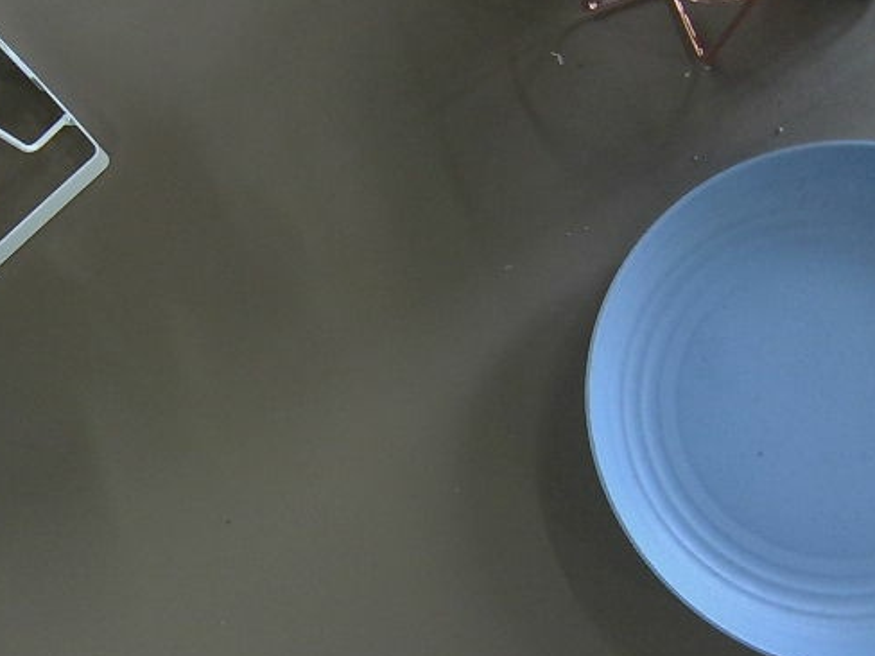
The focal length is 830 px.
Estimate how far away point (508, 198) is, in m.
0.396
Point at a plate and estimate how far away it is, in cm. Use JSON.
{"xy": [741, 361], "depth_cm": 37.4}
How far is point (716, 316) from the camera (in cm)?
37.7
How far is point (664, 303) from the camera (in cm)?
37.2
